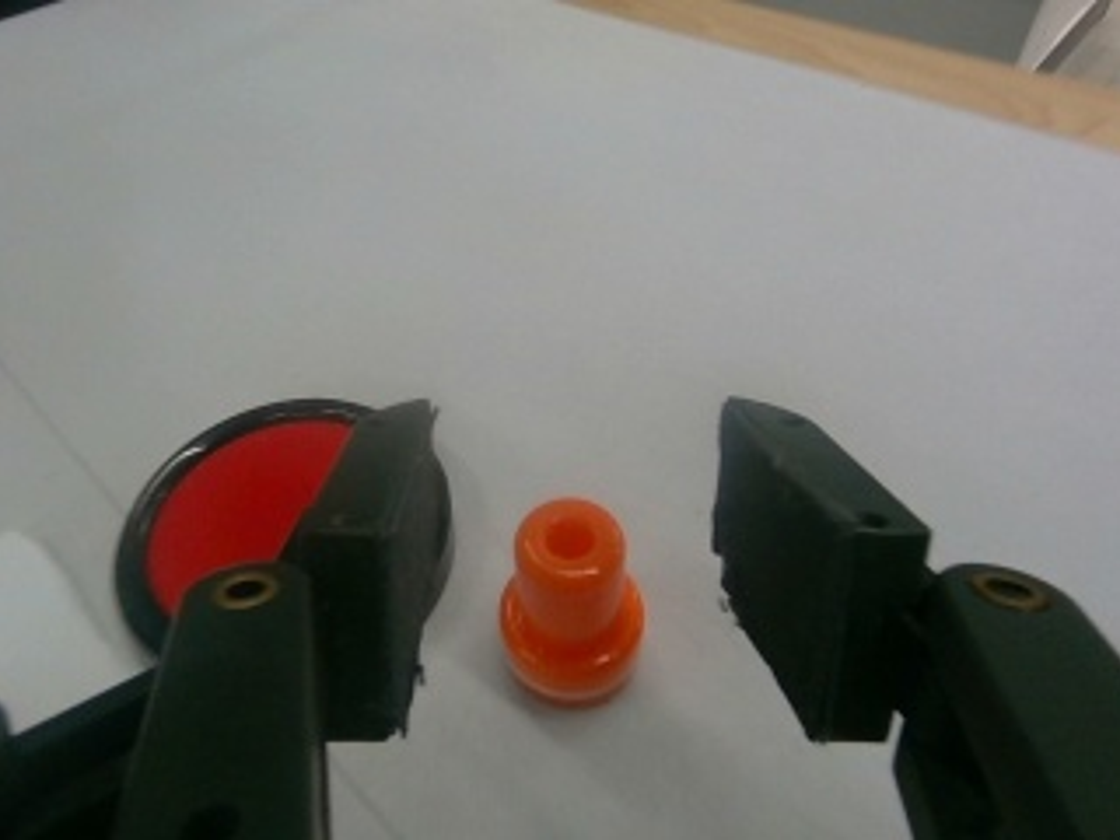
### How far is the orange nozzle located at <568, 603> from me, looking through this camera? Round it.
0.13m

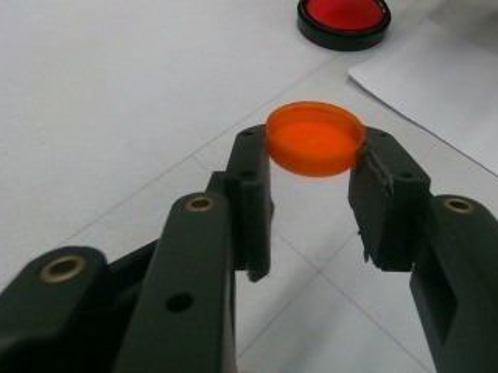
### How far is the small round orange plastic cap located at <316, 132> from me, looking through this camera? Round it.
0.11m

